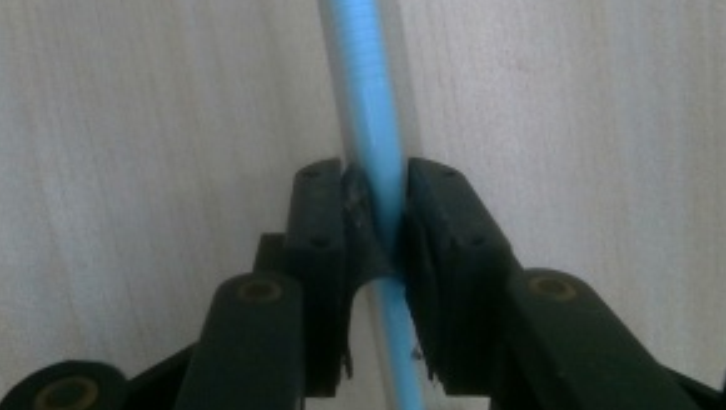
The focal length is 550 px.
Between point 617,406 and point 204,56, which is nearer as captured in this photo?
point 617,406

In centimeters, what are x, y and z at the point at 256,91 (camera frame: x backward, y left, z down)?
(-11.0, 2.2, -2.4)

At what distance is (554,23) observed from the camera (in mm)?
111

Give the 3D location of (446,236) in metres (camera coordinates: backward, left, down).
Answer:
(-0.074, -0.011, 0.004)

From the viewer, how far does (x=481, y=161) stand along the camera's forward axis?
11.8cm

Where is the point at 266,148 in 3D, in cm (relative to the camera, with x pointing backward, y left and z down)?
(-11.3, 2.0, -1.2)

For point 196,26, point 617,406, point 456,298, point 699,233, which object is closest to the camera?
point 617,406

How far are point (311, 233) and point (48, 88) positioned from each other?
0.072 meters

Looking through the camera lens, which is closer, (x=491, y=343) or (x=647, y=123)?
(x=491, y=343)

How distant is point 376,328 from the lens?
0.359 feet

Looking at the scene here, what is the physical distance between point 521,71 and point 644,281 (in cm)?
5.6

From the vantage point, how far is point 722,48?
0.115 m

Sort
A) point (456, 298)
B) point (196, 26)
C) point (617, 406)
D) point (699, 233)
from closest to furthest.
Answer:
point (617, 406) → point (456, 298) → point (196, 26) → point (699, 233)

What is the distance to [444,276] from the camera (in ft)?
0.242

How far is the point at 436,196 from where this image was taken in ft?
0.274

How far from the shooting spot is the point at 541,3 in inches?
4.32

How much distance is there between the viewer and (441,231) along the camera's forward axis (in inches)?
3.03

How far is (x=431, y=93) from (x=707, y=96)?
5.8 cm

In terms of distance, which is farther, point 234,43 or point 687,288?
point 687,288

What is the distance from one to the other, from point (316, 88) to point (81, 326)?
0.248 feet

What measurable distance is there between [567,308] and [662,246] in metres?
0.076

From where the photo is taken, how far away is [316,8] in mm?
106

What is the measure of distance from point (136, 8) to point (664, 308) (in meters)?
0.133
